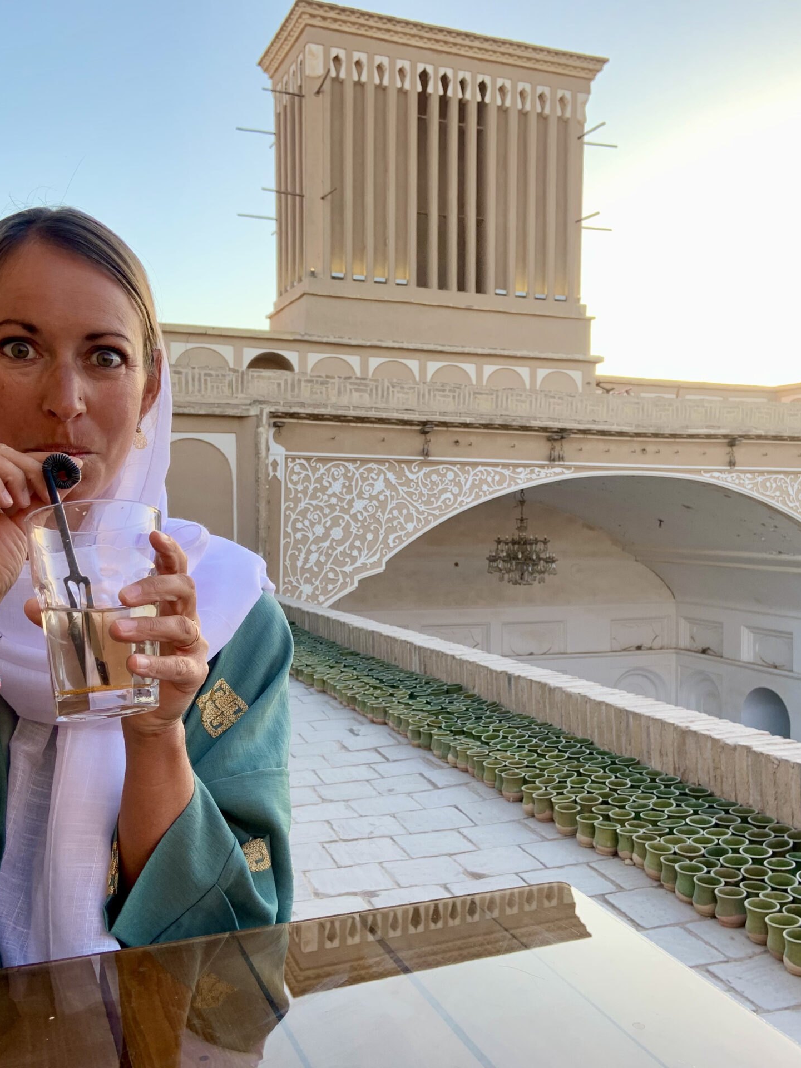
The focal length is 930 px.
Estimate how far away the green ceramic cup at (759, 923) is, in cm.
249.8
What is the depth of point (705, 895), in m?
2.695
